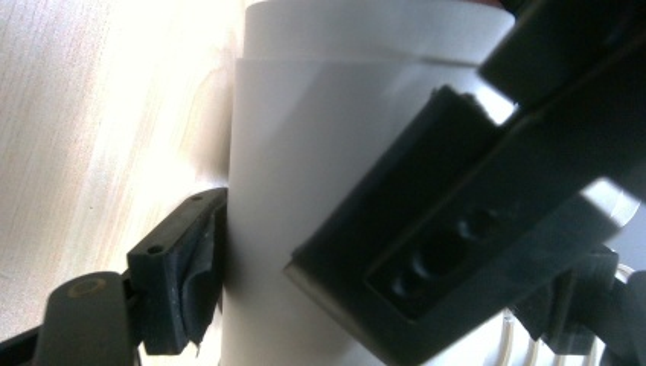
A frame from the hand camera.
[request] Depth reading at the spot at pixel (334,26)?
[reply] 0.059 m
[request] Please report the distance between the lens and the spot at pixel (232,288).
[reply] 0.082 m
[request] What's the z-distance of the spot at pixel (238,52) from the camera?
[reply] 0.228 m
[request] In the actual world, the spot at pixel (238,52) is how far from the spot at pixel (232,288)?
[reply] 0.190 m
